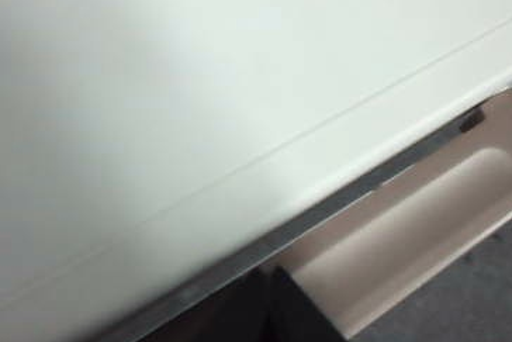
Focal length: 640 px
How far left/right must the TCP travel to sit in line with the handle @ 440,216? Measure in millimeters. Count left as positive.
-37

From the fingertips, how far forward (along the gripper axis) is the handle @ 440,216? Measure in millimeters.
21

